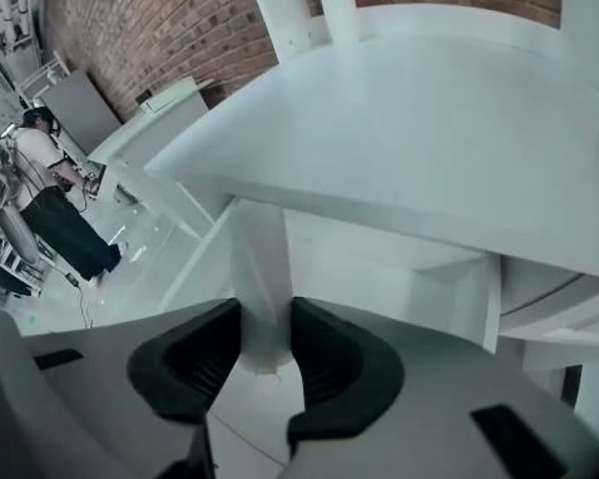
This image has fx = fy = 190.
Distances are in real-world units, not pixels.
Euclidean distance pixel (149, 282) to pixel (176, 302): 100.3 centimeters
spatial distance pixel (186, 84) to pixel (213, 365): 98.3 centimeters
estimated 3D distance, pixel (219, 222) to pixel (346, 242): 17.5 centimeters
